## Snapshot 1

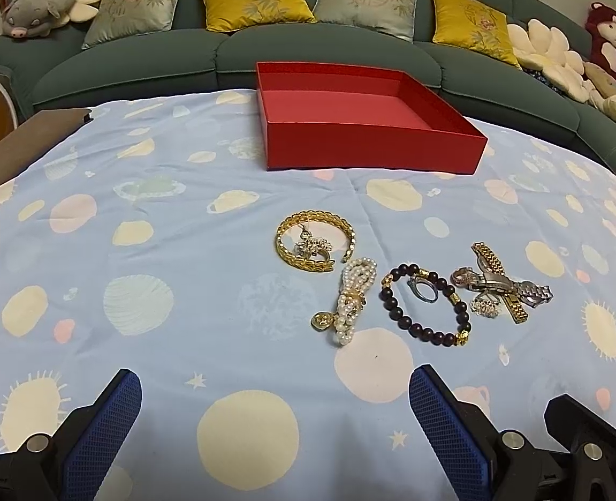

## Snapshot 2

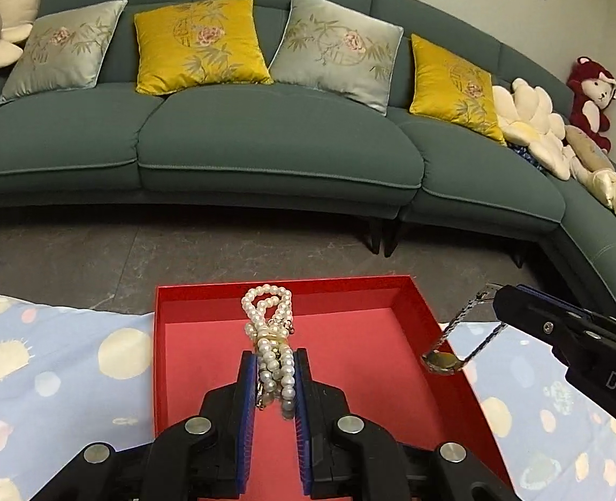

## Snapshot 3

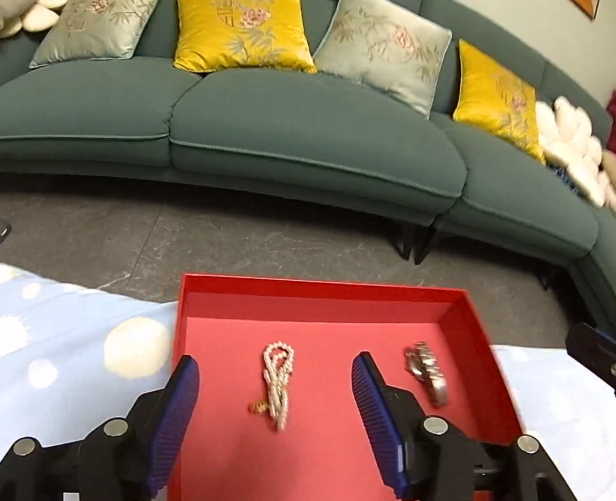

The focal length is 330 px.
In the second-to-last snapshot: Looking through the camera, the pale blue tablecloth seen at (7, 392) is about 174 mm away.
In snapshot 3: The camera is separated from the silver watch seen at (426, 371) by 244 mm.
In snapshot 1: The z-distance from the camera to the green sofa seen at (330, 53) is 881 mm.
